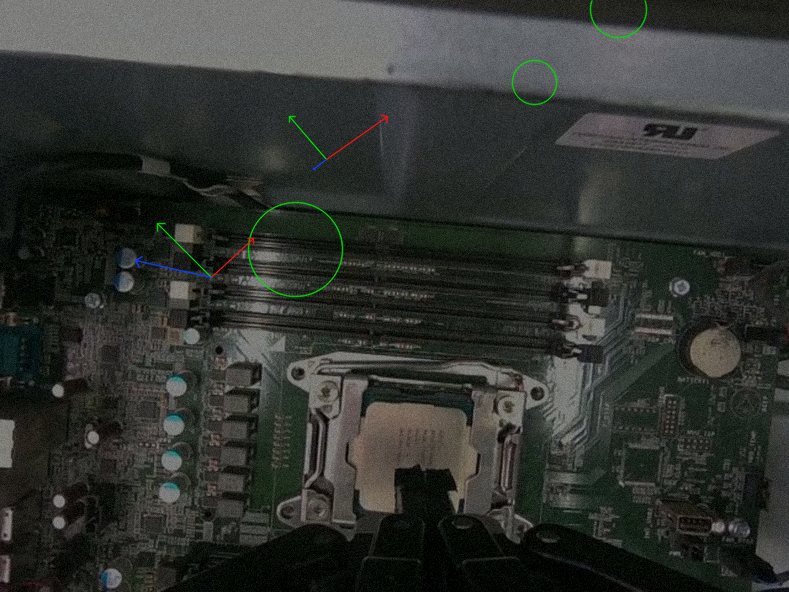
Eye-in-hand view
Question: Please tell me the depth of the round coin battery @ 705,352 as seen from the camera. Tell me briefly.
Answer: About 7 inches from the camera.

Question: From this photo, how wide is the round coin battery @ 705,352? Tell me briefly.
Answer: That'd be about 1 inch.

